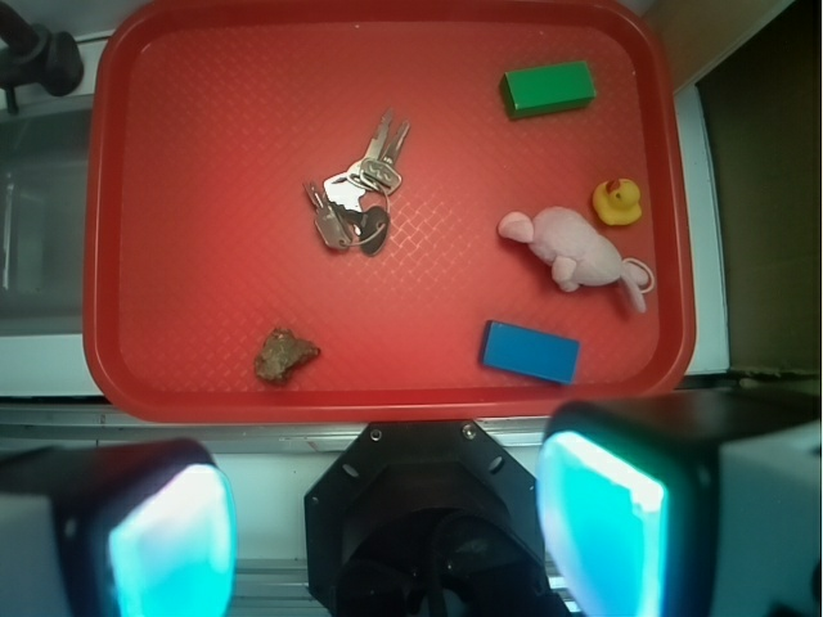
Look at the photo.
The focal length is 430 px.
If someone looks at this photo as it is, which side, left or right, should they search for the green block located at <547, 91>?
A. right
B. left
A. right
If the wrist turned the camera toward the green block located at <547, 91>, would it be turning right or left?
A. right
B. left
A. right
Someone facing the camera is told to glance toward the tray located at <193, 154>. With 12 o'clock straight ahead, should they glance nearer 3 o'clock or 9 o'clock?
A. 9 o'clock
B. 3 o'clock
B. 3 o'clock
